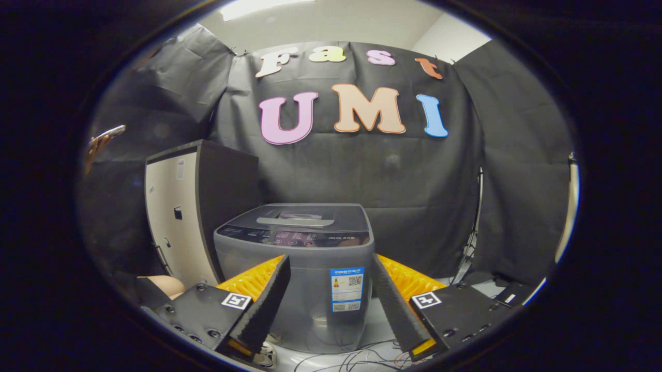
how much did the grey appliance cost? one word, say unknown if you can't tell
Unknown
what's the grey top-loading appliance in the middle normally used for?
Washing clothes.
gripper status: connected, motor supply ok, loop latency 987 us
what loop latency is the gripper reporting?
987 us
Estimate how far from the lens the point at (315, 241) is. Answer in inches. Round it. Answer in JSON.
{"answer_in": 13}
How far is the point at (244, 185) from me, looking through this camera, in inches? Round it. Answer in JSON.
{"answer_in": 20}
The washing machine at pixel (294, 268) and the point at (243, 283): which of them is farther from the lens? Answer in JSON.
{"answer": "washing machine at pixel (294, 268)"}
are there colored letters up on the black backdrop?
Yes, there are.
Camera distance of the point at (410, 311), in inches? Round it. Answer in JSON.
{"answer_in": 2}
